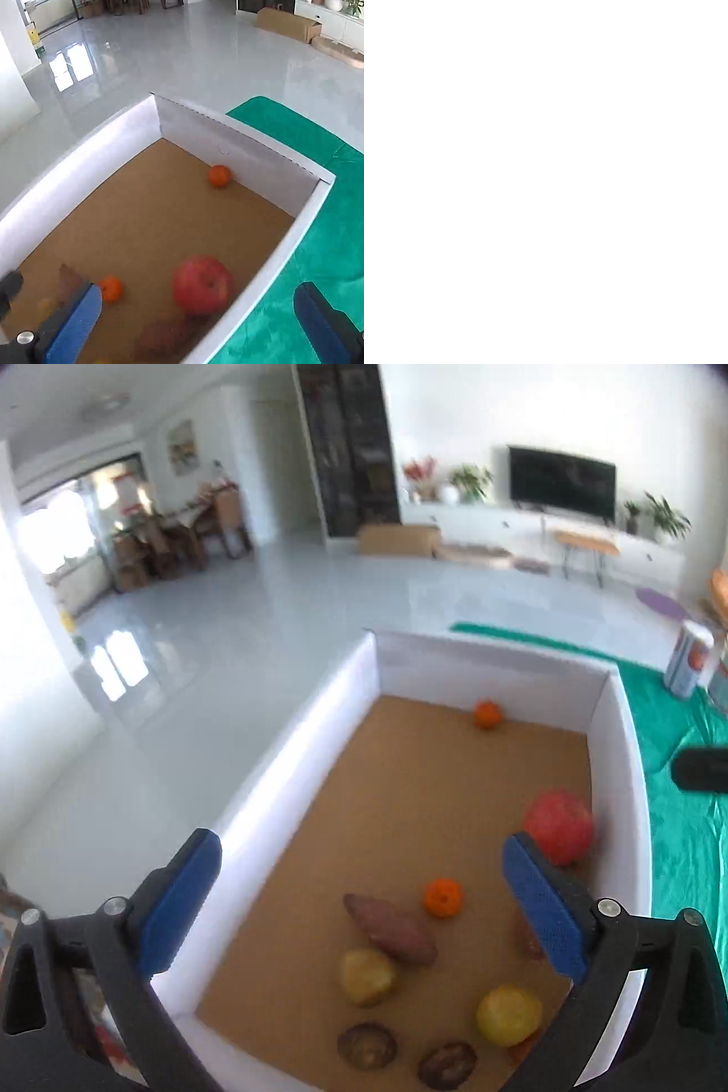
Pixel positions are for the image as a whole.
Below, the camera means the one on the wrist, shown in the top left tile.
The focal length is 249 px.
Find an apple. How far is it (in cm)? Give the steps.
Position in the image: (202, 284)
Edge pixels: (172, 286), (231, 286)
Size in the image = 231 - 172 = 59 px
Actual size ≈ 6.4 cm
Depth = focal length * actual size / size in the image = 249 * 6.4 / 59 = 27.0 cm
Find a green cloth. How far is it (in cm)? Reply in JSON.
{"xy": [333, 260], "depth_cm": 28.9}
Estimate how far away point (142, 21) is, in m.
2.440
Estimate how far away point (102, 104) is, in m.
1.451
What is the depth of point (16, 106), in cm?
132.0
